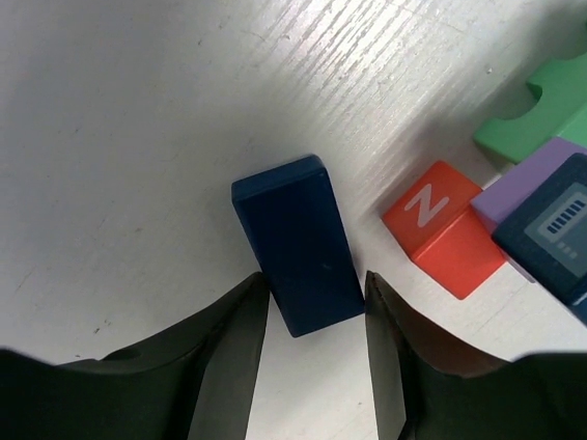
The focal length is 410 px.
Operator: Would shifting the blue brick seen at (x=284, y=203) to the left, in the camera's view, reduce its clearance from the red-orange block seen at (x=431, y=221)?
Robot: no
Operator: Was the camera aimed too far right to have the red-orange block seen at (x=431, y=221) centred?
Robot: no
